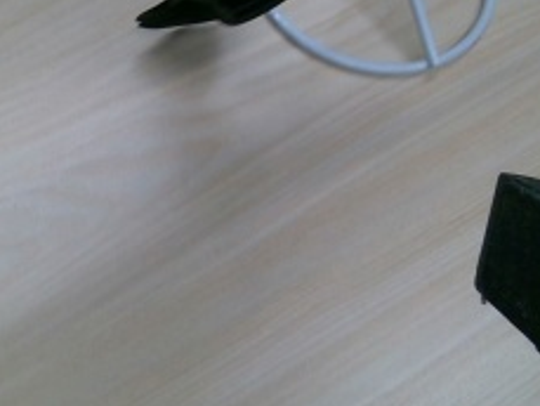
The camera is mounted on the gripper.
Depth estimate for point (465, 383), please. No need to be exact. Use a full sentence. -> From where the picture was taken, point (465, 383) is about 0.24 m away.
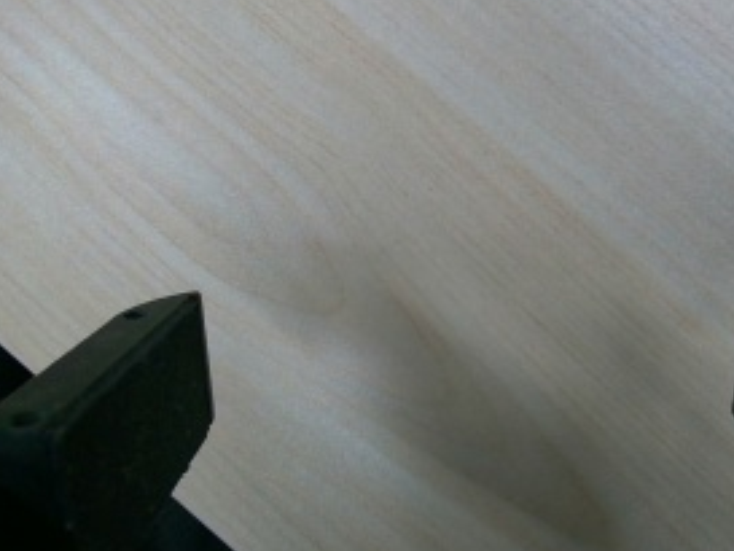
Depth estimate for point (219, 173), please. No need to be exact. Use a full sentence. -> From where the picture was taken, point (219, 173) is about 0.13 m away.
